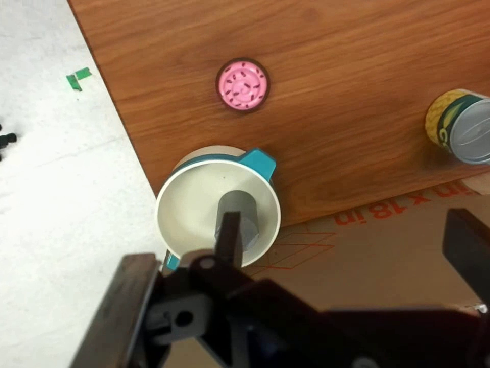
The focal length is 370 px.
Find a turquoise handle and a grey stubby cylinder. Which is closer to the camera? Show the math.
Turquoise handle: at (253, 159), depth: about 35.0 cm
Grey stubby cylinder: at (238, 201), depth: about 40.6 cm
Compare the depths: 35.0 < 40.6
Closer: turquoise handle
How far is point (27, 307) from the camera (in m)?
1.32
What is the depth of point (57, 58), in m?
1.02
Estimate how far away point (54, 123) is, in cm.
108.9
